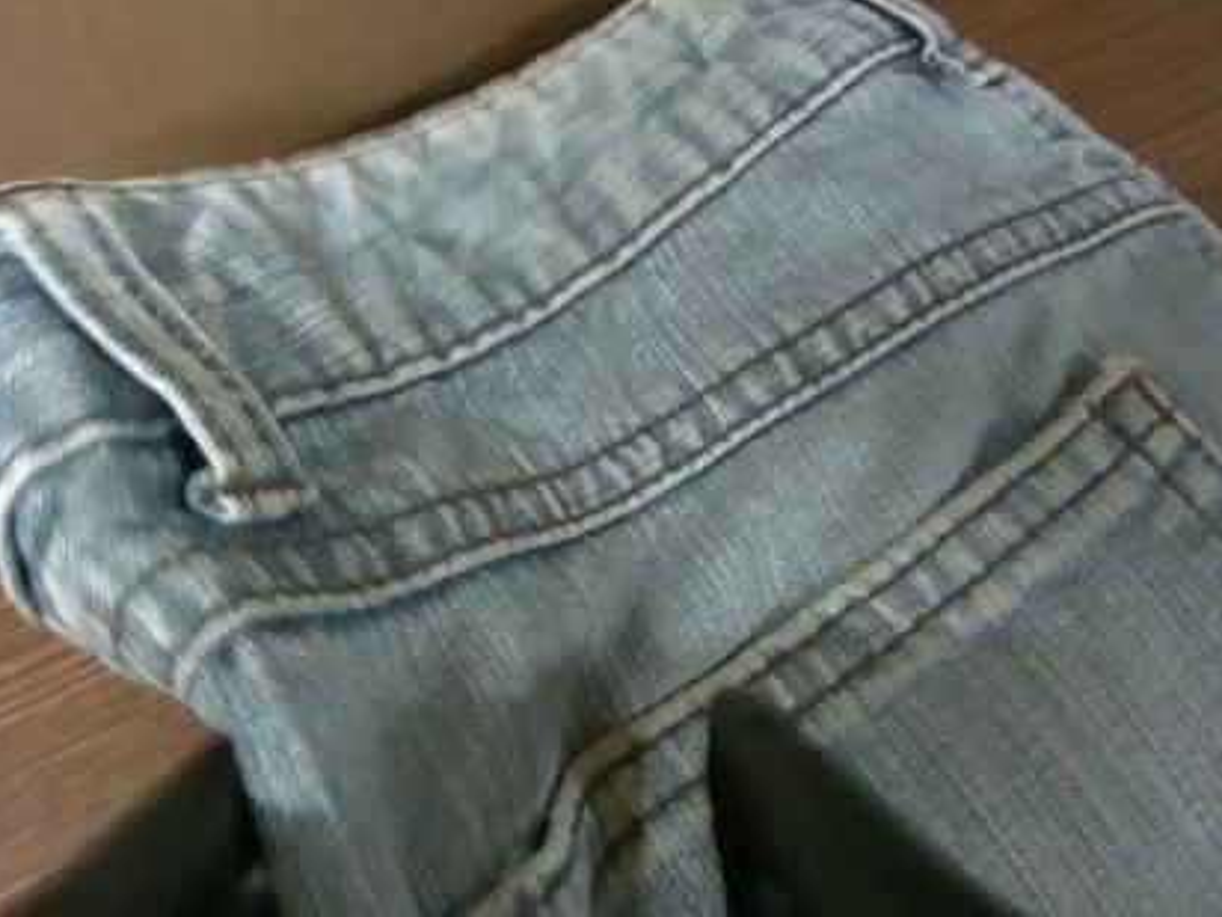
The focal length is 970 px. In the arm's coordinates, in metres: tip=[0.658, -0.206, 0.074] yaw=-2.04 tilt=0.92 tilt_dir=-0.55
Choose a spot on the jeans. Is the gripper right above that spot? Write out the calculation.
Jeans: at (719, 372)
Going straight down, the gripper lands at: (513, 751)
Offset right in the image ≈ 0.029 m
Offset up in the image ≈ 0.053 m
Image right, in the arm's axes = (cos(yaw), sin(yaw)) = (cos(-2.04), sin(-2.04)) = (-0.452, -0.892)
Image up, in the arm's axes = (-sin(yaw), cos(yaw)) = (0.892, -0.452)
Move = offset right × image right + offset up × image up = 0.029 × (-0.452, -0.892) + 0.053 × (0.892, -0.452) = (0.034, -0.050) m
Target = tip + move = (0.658, -0.206) + (0.034, -0.050) = (0.692, -0.256) m
Length of the move = √(0.034² + (-0.050)²) = 0.060 m
Lined up (within 0.02 m)? 0.060 ≥ 0.02, so no
